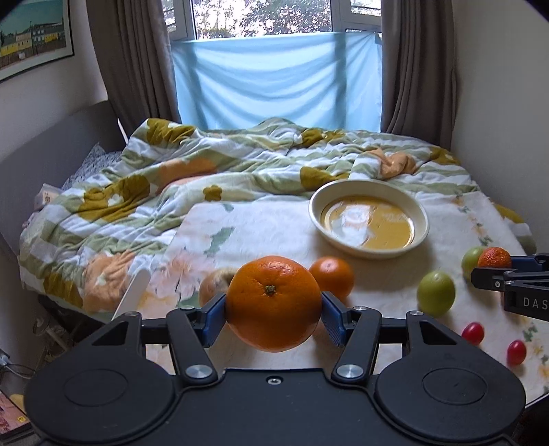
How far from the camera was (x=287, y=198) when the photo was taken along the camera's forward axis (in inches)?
31.82

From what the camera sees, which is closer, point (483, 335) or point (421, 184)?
point (483, 335)

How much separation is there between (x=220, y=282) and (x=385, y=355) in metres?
0.196

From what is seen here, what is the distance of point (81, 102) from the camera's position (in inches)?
40.35

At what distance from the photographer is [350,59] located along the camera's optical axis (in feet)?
3.915

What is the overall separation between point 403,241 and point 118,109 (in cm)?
170.9

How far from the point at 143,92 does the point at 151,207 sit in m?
0.877

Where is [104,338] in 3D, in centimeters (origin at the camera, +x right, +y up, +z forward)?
(-6.3, -3.7, 7.4)

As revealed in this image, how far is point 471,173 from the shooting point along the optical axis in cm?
100.6

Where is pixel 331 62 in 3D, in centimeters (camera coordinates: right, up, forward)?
(33.3, 104.0, 122.1)

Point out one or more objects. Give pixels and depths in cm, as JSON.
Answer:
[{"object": "white board", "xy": [132, 295], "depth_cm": 29.4}, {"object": "rumpled flowered duvet", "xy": [192, 178], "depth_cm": 87.2}]

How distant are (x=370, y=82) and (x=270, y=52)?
0.629 meters

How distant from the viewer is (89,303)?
1.939ft

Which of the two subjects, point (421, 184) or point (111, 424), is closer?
point (111, 424)

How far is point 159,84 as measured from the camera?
118.4 centimetres

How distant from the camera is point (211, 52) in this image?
1211 millimetres

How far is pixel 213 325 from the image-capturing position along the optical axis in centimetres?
11.2

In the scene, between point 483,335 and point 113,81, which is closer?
point 483,335
